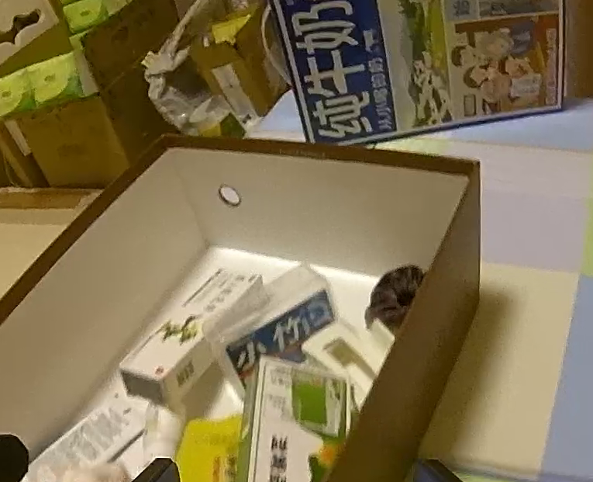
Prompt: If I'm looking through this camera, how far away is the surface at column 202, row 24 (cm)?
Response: 115.1 centimeters

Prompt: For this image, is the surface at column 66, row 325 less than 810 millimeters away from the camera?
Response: Yep

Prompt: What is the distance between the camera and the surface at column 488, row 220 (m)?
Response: 0.454 meters

